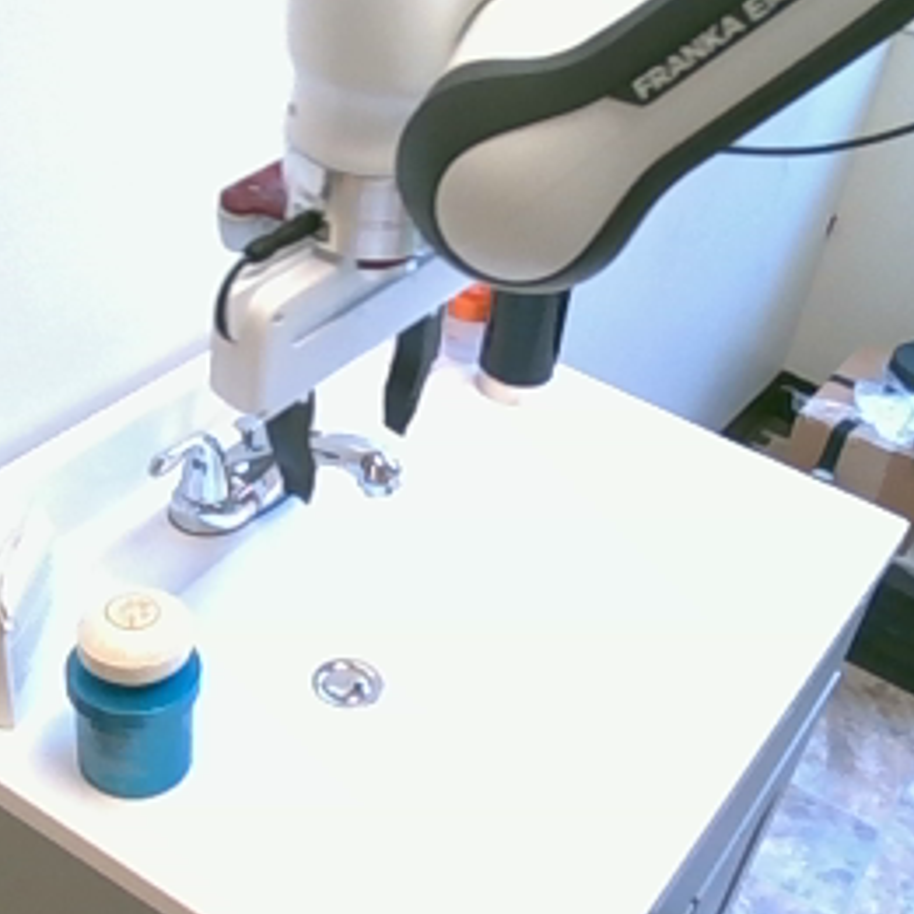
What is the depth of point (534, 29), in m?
0.56
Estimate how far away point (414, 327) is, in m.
0.81
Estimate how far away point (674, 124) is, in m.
0.52
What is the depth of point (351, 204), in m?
0.66
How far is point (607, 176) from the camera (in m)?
0.54
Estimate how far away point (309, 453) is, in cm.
79.3
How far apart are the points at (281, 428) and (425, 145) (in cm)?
25.1
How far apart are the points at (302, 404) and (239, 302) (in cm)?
9.4
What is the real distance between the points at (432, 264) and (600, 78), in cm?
25.3
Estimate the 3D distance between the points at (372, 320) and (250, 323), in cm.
9.3
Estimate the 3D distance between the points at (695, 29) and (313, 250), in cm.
24.9
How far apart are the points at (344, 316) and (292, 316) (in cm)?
4.5
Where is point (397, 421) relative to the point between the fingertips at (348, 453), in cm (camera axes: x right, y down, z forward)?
3.0, -2.2, 1.5
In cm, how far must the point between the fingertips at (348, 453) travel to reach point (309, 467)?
5.5
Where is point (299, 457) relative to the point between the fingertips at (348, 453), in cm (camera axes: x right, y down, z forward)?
-2.4, 1.1, -6.3
